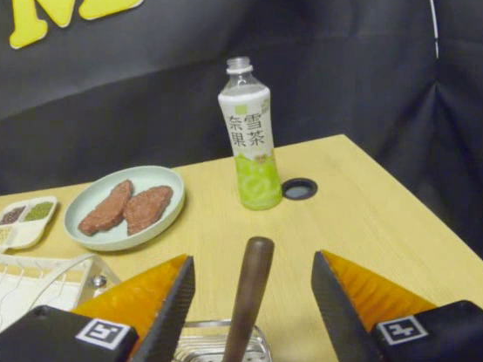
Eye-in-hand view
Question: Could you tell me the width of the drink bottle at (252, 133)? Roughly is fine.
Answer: 49 millimeters

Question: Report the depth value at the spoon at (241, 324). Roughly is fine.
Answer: 108 millimeters

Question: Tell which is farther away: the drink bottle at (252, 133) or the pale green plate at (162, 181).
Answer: the pale green plate

